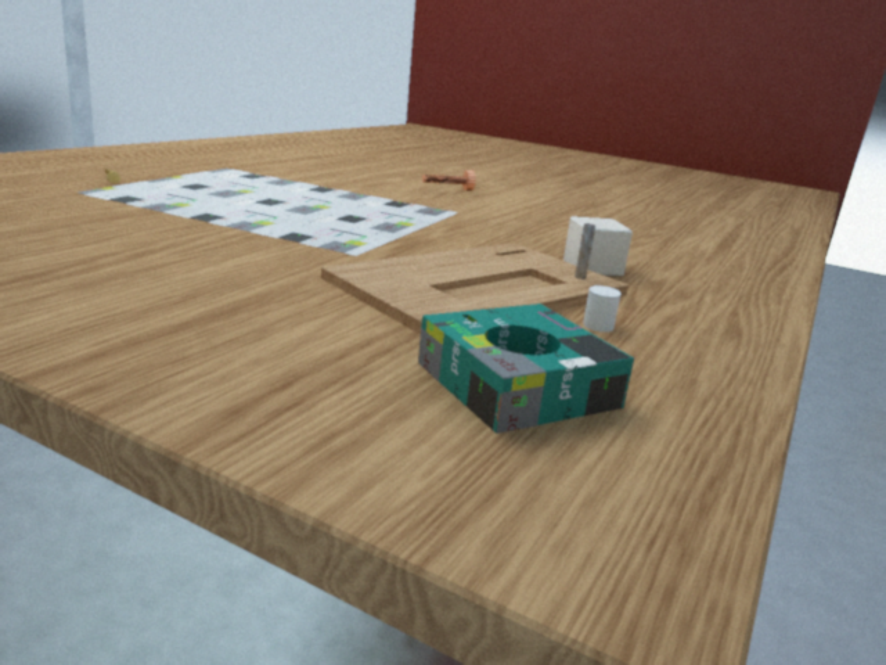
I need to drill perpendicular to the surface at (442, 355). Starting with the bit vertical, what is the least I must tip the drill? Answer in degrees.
90
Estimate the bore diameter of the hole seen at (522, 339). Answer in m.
0.038
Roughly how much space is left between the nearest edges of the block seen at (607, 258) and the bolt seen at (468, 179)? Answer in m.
0.277
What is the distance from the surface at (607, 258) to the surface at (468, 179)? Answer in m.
0.319
